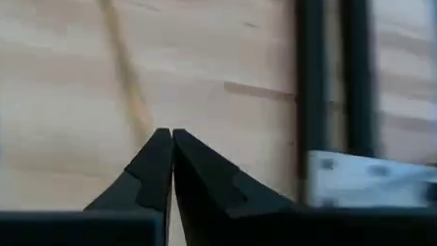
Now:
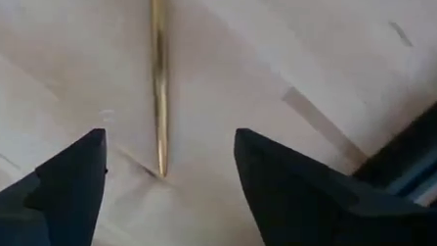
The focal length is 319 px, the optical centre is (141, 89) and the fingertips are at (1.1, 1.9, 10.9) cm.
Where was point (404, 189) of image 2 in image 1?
[319, 98]
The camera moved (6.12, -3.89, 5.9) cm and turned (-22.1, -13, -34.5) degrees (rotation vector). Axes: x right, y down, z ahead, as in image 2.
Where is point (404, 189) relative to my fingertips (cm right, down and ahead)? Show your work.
Same point in image 1: (319, 98)
Lens distortion: small
With the camera's turn undone = (319, 98) rotated by (22.1, 13, 34.5) degrees = (418, 113)
Shift in y = 113 - 189 = -76 px
Pixels from centre = 113 - 89 = 24 px
Depth = (focal length * move down - pixels from centre * move ahead) / shift = (319 * (-3.89) - 24 * 5.9) / (-76) = (-1240.91 - 141.6) / (-76) = -1382.51 / (-76) = 18.2 cm
Right of the camera ~ 15.2 cm
Down from the camera ~ 5.8 cm
Offset = (right, down, depth) - fingertips = (15.2, 5.8, 18.2) - (1.1, 1.9, 10.9) = (14.1, 3.9, 7.3) cm
Between the fingers? no
